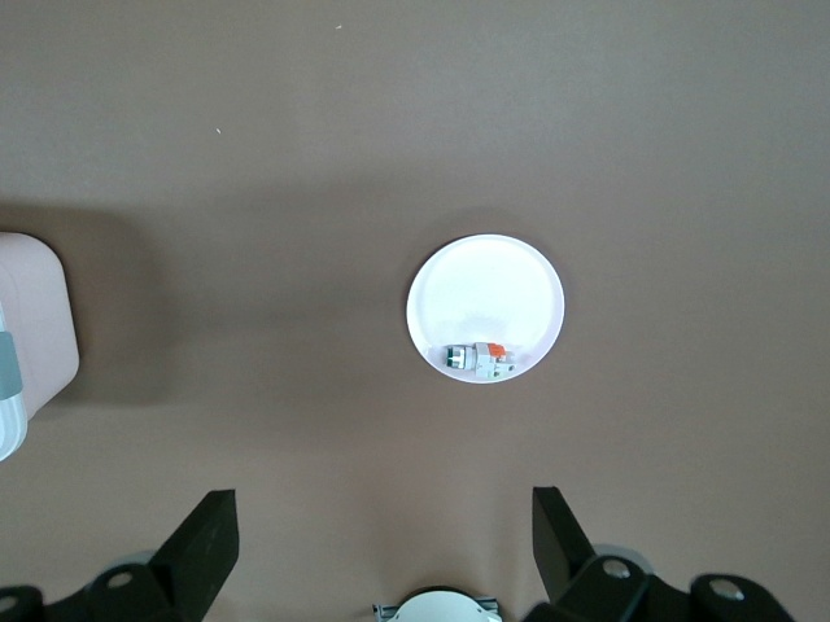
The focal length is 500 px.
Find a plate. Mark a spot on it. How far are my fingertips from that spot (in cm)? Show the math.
Where the fingertips would meet: pixel (384, 495), depth ≈ 16.4 cm
Plate: pixel (488, 288), depth ≈ 59.3 cm
Ahead = object depth - fingertip depth = 59.3 - 16.4 = 42.9 cm
Right of the fingertips ≈ 9.4 cm
Down from the fingertips ≈ -8.9 cm
Straight-line distance = sqrt(ahead^2 + right^2 + down^2) = sqrt(42.9^2 + 9.4^2 + (-8.9)^2) = 44.8 cm
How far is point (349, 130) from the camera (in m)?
0.54
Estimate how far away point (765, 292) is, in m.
0.60
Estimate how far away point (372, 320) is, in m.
0.61
